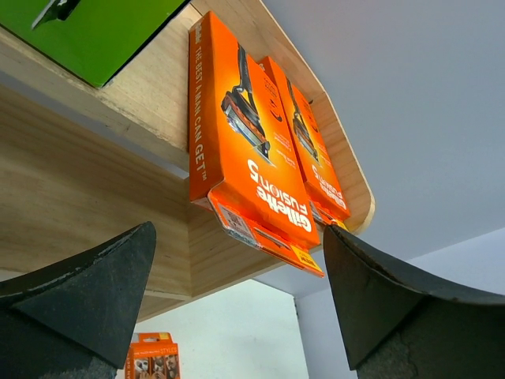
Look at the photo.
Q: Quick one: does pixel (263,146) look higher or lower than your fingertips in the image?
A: higher
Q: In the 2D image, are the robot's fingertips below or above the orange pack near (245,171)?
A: below
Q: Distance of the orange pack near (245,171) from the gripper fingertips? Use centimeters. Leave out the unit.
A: 4.1
